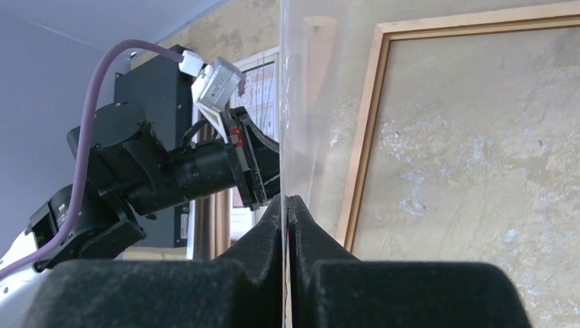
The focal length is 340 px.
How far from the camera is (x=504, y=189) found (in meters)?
0.376

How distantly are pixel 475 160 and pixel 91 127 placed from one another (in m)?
0.406

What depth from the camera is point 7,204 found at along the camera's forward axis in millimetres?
725

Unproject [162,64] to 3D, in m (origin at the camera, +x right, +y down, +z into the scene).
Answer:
(-0.290, -0.228, 0.761)

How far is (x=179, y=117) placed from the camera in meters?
0.717

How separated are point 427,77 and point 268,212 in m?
0.399

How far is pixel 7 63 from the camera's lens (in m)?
0.762

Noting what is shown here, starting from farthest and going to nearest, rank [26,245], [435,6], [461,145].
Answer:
[435,6] → [461,145] → [26,245]

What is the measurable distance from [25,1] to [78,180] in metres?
0.718

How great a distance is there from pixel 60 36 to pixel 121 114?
30.42 inches

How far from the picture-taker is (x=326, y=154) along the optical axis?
523 mm

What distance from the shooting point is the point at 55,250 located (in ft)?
0.962

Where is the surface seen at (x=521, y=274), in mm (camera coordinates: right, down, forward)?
(251, 120, 357)

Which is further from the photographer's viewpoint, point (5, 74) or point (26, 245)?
point (5, 74)

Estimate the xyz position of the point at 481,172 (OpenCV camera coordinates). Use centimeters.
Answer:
(22.6, 1.0, 39.2)

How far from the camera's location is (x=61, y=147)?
0.824 metres

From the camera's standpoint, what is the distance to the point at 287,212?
0.118 m

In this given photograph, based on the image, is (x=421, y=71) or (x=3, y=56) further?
(x=3, y=56)

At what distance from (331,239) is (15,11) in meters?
1.006

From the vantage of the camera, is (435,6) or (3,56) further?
(3,56)

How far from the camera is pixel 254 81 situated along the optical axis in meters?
0.631

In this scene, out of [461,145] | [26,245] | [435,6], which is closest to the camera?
[26,245]

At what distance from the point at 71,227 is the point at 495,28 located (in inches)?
19.90
